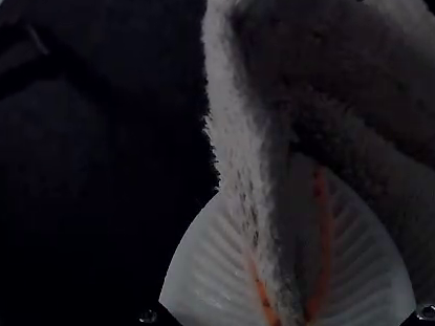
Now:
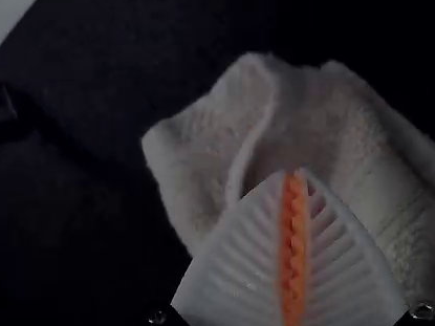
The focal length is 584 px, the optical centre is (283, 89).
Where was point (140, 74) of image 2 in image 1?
[174, 3]
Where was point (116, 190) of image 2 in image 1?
[145, 119]
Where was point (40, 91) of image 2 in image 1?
[64, 23]
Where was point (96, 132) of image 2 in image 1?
[125, 61]
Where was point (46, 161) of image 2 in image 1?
[69, 93]
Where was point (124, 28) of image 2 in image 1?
out of view
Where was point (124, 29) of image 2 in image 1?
out of view
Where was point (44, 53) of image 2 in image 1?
out of view
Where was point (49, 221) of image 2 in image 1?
[71, 155]
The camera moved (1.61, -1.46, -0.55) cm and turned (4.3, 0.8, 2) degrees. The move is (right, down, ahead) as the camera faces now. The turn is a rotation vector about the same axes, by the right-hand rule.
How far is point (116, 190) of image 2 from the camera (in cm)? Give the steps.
Match in image 1: (145, 119)
Lens distortion: too large to triangulate
Depth ≈ 31.8 cm
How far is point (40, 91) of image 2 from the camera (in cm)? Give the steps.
Match in image 1: (64, 23)
Lens distortion: too large to triangulate
Depth ≈ 40.7 cm
